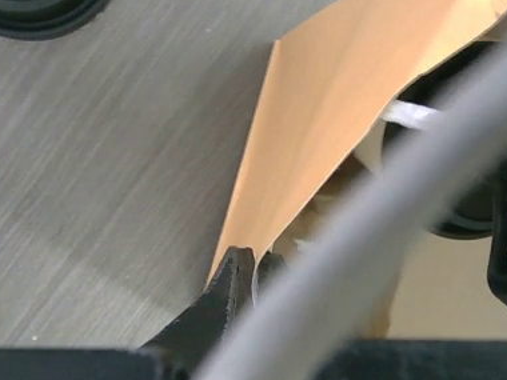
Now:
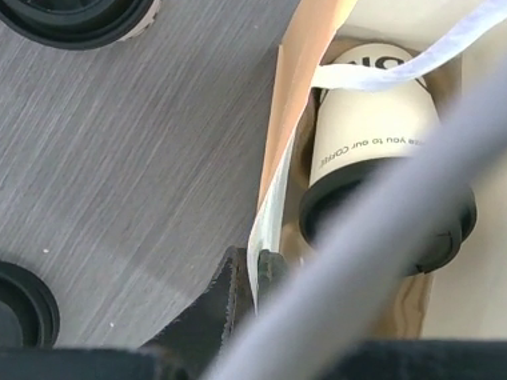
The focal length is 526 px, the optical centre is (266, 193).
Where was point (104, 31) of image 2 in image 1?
[58, 22]
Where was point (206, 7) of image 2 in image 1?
[157, 5]
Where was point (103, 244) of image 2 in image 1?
[29, 251]
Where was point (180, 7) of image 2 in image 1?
[130, 2]
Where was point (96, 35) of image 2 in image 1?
[48, 25]
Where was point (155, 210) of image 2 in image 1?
[90, 215]
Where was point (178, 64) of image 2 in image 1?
[123, 63]
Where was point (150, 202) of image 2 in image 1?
[84, 206]
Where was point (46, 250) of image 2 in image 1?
out of view
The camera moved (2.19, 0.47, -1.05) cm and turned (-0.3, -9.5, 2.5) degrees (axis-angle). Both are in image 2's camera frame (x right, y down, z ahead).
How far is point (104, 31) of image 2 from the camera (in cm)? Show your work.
In image 1: (58, 22)
Lens distortion: small
Without the rotation = (58, 22) rotated by (0.3, 9.5, -2.5) degrees = (146, 35)
Shift in x = 146 - 104 = 42 px
Pixels from centre = 146 - 266 = -120 px
Depth = (focal length · move right - pixels from centre · move ahead) / shift = (526 · 2.19 - (-120) · (-1.05)) / 42 = (1151.94 - 126) / 42 = 1025.94 / 42 = 24.4 cm
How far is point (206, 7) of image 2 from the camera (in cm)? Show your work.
In image 1: (157, 5)
Lens distortion: small
Without the rotation = (157, 5) rotated by (0.3, 9.5, -2.5) degrees = (238, 9)
Shift in x = 238 - 206 = 32 px
Pixels from centre = 238 - 266 = -28 px
Depth = (focal length · move right - pixels from centre · move ahead) / shift = (526 · 2.19 - (-28) · (-1.05)) / 32 = (1151.94 - 29.4) / 32 = 1122.54 / 32 = 35.1 cm
